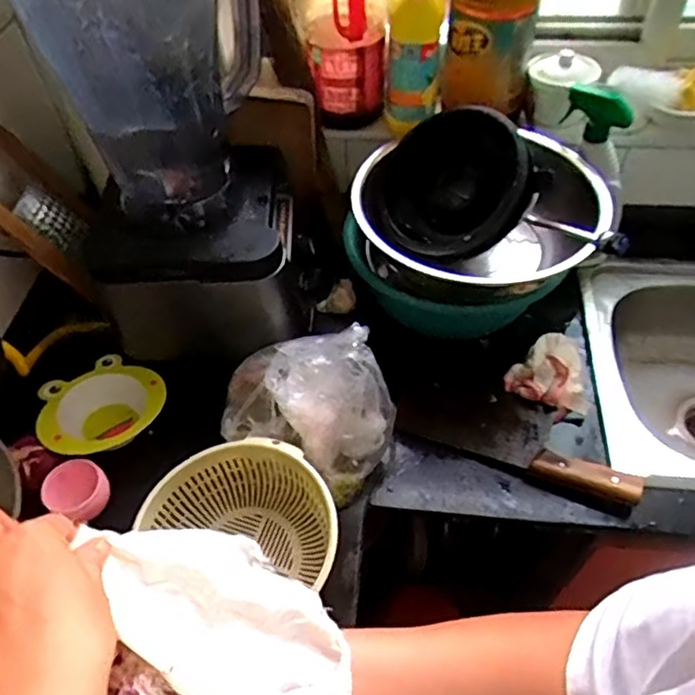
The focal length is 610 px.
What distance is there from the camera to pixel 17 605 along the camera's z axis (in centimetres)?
26.4

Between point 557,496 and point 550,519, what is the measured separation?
3.2cm

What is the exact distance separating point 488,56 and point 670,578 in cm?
62.8

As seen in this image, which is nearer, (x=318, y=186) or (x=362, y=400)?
(x=362, y=400)

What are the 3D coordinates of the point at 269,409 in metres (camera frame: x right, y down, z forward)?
(-0.088, 0.070, 0.688)

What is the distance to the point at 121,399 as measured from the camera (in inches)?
30.87

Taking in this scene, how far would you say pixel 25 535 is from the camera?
29.2 centimetres

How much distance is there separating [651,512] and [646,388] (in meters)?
0.338

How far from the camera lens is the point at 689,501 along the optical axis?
678mm

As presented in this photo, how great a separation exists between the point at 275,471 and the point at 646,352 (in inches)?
25.64

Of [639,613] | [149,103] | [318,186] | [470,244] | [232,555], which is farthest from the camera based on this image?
[318,186]

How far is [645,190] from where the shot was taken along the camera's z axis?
33.89 inches

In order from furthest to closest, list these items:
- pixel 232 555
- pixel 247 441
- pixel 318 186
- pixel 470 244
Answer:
pixel 318 186
pixel 470 244
pixel 247 441
pixel 232 555

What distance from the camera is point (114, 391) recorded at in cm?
78.1

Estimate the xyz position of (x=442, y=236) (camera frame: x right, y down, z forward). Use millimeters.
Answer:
(126, -146, 798)

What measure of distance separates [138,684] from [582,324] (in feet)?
2.412

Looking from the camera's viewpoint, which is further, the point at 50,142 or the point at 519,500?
the point at 50,142

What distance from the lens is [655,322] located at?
943 mm

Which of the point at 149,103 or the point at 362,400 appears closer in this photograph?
the point at 149,103

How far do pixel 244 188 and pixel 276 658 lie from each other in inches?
20.23

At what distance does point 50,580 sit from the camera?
27.7 cm

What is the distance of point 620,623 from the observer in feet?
1.152

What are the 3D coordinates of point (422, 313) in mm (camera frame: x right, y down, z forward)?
(97, -44, 781)
